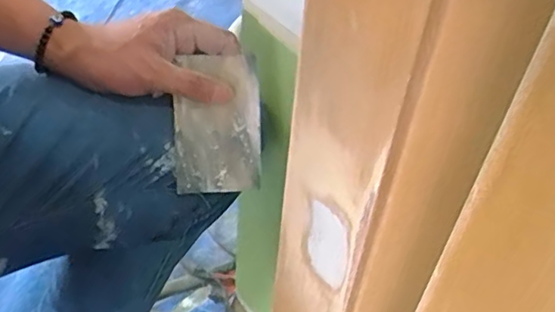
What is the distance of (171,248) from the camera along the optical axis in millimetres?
542

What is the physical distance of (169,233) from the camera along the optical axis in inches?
20.73

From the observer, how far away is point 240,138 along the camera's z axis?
477mm

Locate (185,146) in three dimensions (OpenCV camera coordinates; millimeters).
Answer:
(-77, -8, 477)

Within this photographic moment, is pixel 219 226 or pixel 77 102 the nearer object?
pixel 77 102

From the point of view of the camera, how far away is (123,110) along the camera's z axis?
1.523 ft

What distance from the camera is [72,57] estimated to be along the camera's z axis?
44.4cm

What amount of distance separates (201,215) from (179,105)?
114 mm

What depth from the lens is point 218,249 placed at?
0.931 m

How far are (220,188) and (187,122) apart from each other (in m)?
0.064

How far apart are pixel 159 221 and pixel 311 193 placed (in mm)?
276

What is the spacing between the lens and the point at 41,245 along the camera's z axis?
513 millimetres

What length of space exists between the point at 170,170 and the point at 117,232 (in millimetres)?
76

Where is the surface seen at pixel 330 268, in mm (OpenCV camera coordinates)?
(25, 54, 271)

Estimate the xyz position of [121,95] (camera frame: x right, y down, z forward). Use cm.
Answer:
(-12.7, -4.9, 46.0)

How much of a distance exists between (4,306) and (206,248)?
0.311 metres

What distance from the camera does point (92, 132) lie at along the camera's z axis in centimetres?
45.8

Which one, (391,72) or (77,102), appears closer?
(391,72)

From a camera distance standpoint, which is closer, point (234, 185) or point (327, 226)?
point (327, 226)

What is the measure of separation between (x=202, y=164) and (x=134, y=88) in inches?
3.40

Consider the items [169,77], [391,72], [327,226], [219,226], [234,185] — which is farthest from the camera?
[219,226]

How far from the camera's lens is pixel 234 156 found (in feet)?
1.581

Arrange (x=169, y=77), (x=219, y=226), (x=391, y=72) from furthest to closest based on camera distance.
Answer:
(x=219, y=226), (x=169, y=77), (x=391, y=72)
